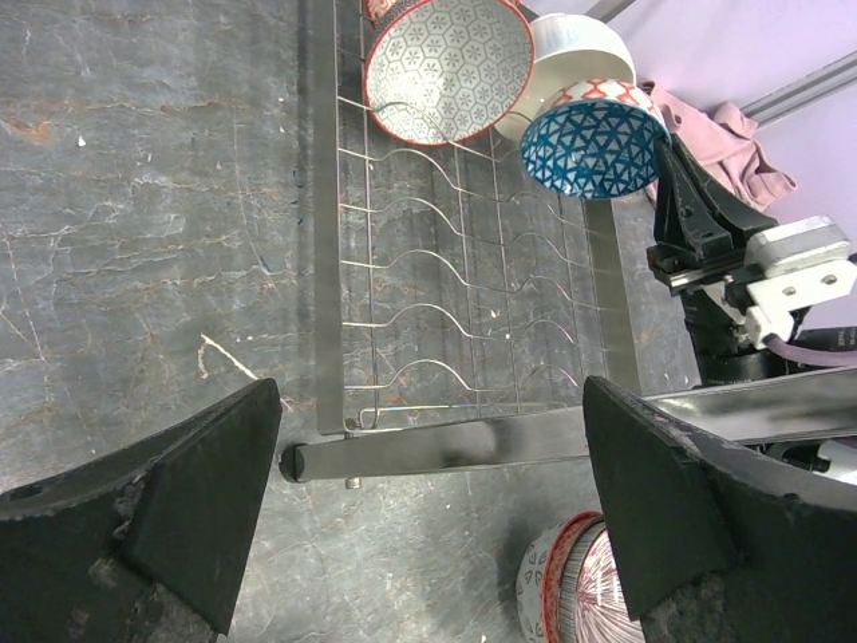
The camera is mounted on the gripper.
proximity winner the red-rimmed bowl at (540, 575) vs the dish rack at (472, 300):
the red-rimmed bowl
the dish rack at (472, 300) distance from the red-rimmed bowl at (540, 575):
21.3 cm
distance from camera to the grey hexagon-patterned bowl at (450, 60):
37.3 cm
true width of the blue triangle-patterned bowl at (587, 148):
9.6 cm
3D distance between the grey hexagon-patterned bowl at (450, 60) and the blue triangle-patterned bowl at (587, 148):
12.7 cm
